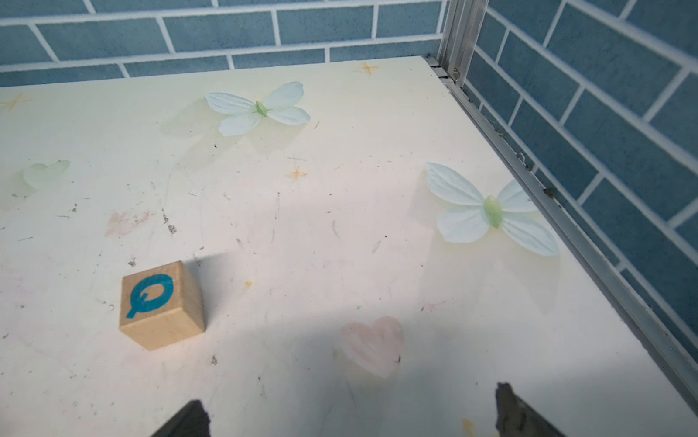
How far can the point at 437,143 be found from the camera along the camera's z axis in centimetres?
29.1

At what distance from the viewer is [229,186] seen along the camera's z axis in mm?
242

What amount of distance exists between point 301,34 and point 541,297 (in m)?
0.38

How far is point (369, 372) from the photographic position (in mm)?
155

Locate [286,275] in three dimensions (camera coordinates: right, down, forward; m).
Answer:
(-0.041, 0.035, 0.192)

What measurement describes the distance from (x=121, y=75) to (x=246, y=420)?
413 millimetres

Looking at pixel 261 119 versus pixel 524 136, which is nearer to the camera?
pixel 261 119

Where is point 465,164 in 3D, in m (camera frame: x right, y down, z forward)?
(0.105, -0.044, 0.270)

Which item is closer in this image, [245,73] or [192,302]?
[192,302]

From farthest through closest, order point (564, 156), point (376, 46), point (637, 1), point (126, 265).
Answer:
point (376, 46) → point (564, 156) → point (637, 1) → point (126, 265)

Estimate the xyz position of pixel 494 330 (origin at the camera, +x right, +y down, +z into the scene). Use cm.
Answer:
(8.7, 6.3, 17.4)

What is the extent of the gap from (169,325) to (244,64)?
343mm

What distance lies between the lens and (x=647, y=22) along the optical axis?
0.744 ft

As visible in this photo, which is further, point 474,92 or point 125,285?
point 474,92

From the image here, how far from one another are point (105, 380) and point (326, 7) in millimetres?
403

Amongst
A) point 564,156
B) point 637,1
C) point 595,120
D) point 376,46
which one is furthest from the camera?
point 376,46

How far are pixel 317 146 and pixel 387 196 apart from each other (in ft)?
0.28

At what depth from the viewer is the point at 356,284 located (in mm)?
189

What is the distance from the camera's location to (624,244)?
0.25 m

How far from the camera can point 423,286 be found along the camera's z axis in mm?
191

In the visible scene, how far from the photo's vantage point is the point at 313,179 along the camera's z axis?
251 mm

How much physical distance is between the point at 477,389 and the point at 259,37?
41.1cm

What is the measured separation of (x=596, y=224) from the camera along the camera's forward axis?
0.902ft
